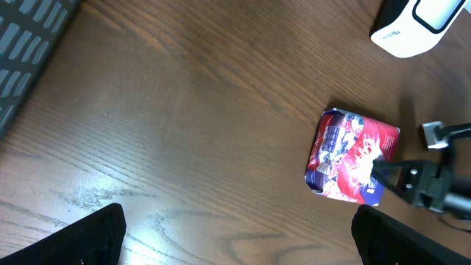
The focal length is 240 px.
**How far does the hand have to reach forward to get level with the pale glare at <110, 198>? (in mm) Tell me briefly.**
Roughly 169 mm.

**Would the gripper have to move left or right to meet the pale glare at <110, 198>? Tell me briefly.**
Should be left.

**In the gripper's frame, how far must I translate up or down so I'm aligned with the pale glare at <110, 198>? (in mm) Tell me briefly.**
It's 140 mm down in the gripper's frame.

